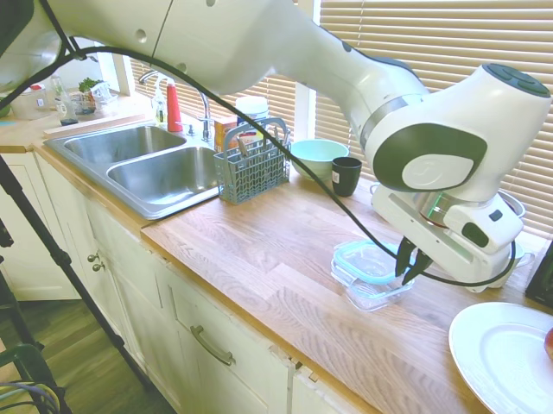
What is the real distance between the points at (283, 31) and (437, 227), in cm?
32.4
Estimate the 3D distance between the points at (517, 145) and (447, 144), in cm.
8.3
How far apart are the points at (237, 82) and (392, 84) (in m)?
0.19
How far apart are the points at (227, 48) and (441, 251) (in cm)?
37.8
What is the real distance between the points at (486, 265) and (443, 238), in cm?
6.1
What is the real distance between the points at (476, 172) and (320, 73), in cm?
19.2
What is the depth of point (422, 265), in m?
0.51
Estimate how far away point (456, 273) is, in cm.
45.0
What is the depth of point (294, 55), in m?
0.35
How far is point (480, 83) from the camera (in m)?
0.32
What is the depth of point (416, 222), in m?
0.48
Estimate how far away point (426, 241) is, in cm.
47.4
